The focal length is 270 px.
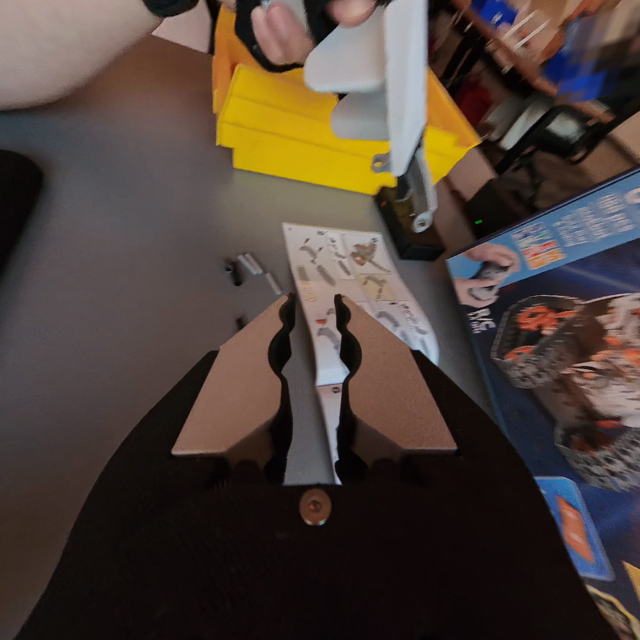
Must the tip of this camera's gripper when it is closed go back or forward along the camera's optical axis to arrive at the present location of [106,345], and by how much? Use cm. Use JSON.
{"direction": "forward", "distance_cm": 3.0}

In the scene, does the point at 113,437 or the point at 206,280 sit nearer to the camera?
the point at 113,437

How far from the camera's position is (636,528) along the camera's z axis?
162mm

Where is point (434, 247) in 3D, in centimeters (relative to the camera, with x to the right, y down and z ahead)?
(13.9, -8.8, 32.6)

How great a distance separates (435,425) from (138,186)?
0.313 metres

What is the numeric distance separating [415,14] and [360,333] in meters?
0.131

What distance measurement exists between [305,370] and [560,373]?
0.658ft

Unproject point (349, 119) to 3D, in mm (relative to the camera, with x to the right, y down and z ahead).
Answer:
(19, -130, 174)

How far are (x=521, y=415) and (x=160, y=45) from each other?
24.64 inches

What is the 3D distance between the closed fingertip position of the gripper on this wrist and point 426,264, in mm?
241

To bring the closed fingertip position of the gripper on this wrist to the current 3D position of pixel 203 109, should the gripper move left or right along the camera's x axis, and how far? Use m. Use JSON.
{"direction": "left", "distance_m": 0.147}

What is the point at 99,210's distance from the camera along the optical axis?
22.9cm

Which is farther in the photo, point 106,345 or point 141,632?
point 106,345

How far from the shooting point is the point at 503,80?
1.663m

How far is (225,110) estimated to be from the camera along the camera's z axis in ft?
0.818

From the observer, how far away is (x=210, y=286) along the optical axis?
22.9 centimetres

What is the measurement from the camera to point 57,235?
20.7 cm

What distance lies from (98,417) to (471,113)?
3724 mm

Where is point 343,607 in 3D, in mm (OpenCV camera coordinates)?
(3, 42, 39)

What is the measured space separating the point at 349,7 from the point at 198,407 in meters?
0.180

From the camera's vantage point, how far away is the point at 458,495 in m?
0.055

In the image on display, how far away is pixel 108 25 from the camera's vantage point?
0.197 meters

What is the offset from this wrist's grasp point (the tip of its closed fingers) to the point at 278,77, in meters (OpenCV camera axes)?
(-0.034, -0.196, 0.079)

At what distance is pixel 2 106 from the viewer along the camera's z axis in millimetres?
228

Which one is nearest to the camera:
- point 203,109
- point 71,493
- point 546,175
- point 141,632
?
point 141,632

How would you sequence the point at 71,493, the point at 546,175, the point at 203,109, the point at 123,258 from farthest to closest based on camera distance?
the point at 546,175 → the point at 203,109 → the point at 123,258 → the point at 71,493

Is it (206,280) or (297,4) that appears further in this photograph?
(206,280)
